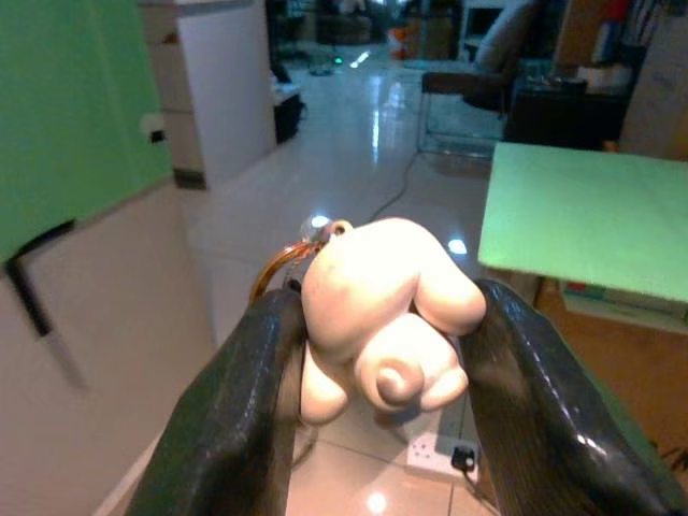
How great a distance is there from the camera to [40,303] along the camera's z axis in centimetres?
52.6

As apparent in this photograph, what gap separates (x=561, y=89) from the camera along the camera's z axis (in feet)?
3.661

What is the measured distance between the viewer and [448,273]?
84 millimetres

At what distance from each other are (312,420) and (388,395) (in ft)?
0.060

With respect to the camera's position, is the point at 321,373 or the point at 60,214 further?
the point at 60,214

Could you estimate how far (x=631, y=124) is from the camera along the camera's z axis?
3.164ft

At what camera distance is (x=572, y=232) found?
1.722 ft

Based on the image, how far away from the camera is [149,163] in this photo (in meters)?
0.654

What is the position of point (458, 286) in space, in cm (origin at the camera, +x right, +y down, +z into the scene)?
(2.1, 0.5, 8.2)

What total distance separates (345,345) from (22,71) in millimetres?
558

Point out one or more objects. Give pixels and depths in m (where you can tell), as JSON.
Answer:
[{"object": "white cabinet", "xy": [220, 86]}, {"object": "dark chair", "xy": [473, 75]}, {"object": "keys", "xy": [376, 317], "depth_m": 0.081}]

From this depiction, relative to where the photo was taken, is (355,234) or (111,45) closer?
(355,234)

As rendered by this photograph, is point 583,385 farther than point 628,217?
No

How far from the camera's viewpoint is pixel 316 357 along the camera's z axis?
0.088 metres

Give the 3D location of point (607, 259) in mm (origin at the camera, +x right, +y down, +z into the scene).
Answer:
(284, 1, 477)

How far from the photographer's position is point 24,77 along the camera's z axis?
46.7 cm

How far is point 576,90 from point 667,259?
791mm
